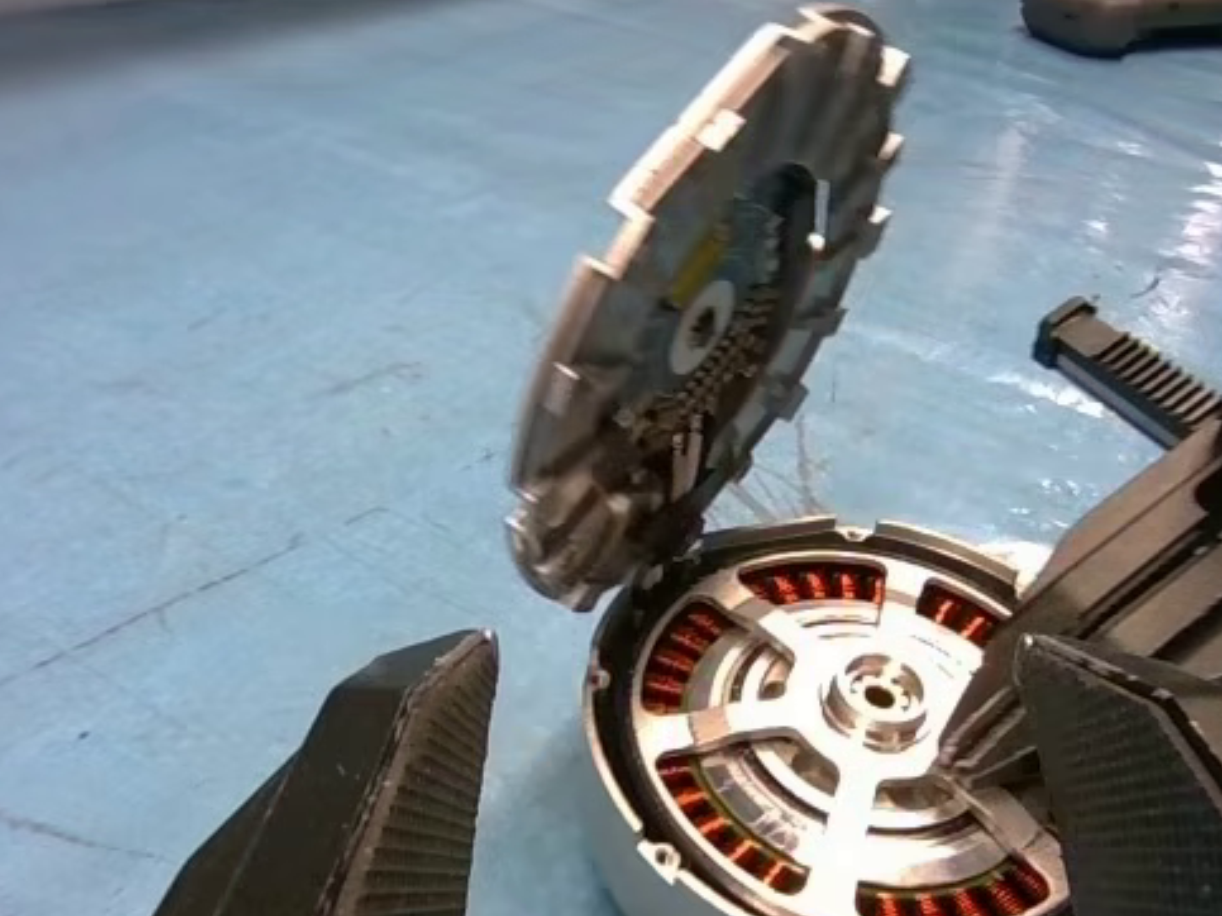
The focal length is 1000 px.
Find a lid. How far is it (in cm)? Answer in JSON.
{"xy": [686, 335], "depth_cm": 14.0}
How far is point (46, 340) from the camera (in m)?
0.272
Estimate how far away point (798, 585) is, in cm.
18.1
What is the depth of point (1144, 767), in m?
0.083
